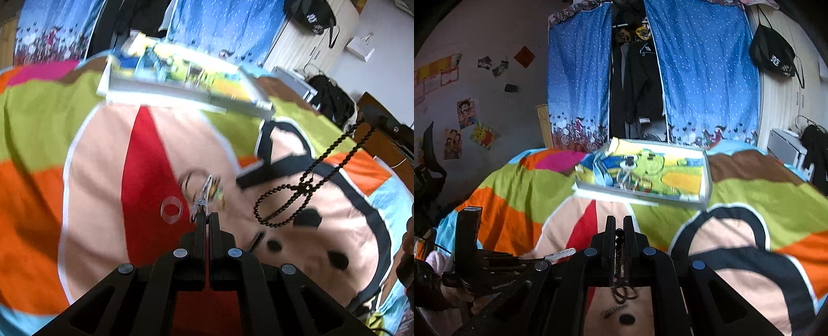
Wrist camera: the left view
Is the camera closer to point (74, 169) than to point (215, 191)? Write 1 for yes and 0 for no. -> 1
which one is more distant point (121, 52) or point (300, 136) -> point (300, 136)
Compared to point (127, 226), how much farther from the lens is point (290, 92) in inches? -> roughly 16.6 inches
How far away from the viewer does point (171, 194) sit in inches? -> roughly 9.7 inches
